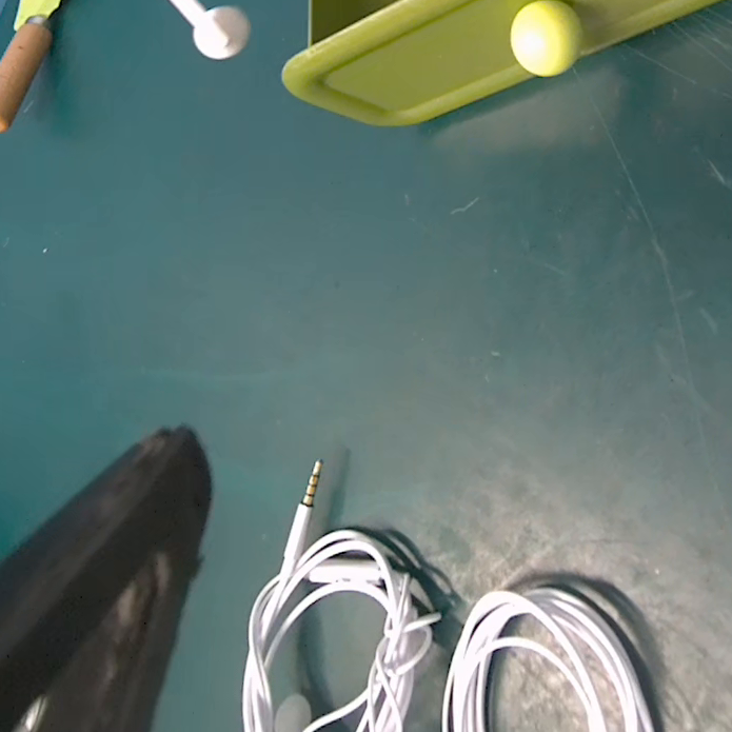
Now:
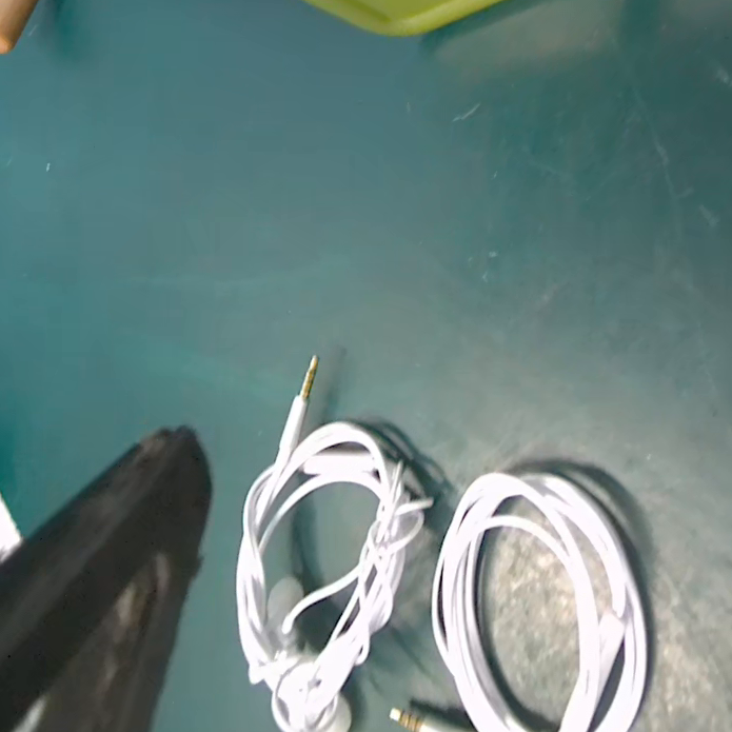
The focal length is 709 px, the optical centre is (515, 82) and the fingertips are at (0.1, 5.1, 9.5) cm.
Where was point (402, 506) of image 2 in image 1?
[410, 623]
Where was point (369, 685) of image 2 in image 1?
out of view
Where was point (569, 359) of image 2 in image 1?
[574, 465]
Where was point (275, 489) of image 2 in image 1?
[281, 599]
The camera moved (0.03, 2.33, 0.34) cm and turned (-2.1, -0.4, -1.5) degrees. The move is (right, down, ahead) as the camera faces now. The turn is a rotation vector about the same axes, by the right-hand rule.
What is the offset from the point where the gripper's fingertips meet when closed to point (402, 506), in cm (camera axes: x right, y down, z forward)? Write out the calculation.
In image 1: (410, 623)
Lens distortion: small, but non-square pixels can throw off triangulation
Estimated depth ~ 22.5 cm
Right of the camera ~ -3.6 cm
Down from the camera ~ 12.6 cm
From the fingertips = (right, down, depth) - fingertips = (-3.6, 12.6, 22.5) - (0.1, 5.1, 9.5) = (-3.7, 7.5, 13.0) cm
Between the fingers? no
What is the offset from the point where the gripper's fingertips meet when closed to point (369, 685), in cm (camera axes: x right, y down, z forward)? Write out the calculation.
In image 1: out of view, so can't triangulate
Estimated depth ~ 22.6 cm
Right of the camera ~ -4.7 cm
Down from the camera ~ 18.0 cm
From the fingertips = (right, down, depth) - fingertips = (-4.7, 18.0, 22.6) - (0.1, 5.1, 9.5) = (-4.8, 12.9, 13.1) cm
Between the fingers? no
